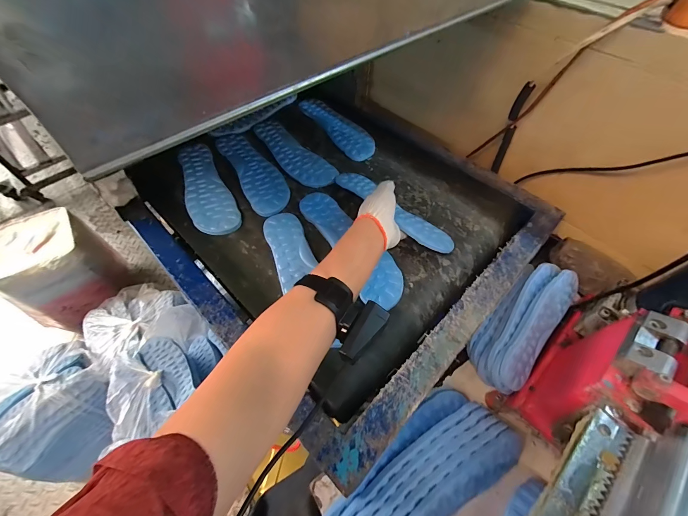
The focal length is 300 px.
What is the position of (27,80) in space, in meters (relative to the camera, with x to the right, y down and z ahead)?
(-0.148, -0.083, 0.141)

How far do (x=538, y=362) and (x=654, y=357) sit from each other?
7.47 inches

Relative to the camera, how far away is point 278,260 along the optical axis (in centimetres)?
48.7

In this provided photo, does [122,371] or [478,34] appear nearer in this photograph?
[478,34]

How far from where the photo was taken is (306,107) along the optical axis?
0.745 m

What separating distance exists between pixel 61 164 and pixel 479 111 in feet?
5.763

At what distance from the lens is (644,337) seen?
313 mm

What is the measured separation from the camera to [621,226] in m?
0.526

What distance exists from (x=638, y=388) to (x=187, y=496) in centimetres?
38.3

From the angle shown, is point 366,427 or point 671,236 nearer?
point 366,427

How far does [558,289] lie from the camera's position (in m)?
0.483

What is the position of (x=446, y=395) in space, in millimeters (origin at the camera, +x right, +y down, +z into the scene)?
(154, 207, 453)

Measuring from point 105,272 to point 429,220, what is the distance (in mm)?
1094

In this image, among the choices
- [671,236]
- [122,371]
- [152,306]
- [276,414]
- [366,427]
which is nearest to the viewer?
[276,414]

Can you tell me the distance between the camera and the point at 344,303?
33.2 centimetres

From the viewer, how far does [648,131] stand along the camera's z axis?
1.428ft

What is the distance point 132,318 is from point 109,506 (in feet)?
3.062

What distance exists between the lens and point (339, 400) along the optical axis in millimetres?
401

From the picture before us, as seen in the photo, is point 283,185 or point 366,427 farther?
point 283,185

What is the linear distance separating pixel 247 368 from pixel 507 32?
0.623m

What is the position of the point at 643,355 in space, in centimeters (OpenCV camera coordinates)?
(29.6, 9.7, 29.8)

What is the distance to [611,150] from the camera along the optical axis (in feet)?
1.571

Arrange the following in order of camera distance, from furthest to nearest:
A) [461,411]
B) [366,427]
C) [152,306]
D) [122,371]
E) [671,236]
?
1. [152,306]
2. [122,371]
3. [671,236]
4. [461,411]
5. [366,427]
